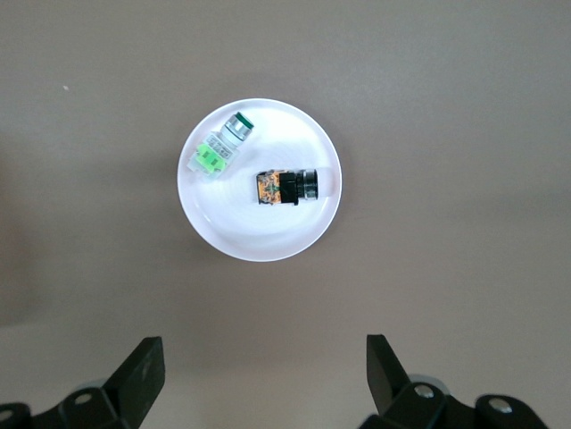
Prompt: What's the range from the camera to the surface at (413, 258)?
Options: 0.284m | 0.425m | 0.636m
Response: 0.425m

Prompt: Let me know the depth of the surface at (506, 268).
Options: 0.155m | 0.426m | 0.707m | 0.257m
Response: 0.426m

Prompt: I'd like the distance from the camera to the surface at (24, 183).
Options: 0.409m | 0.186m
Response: 0.409m

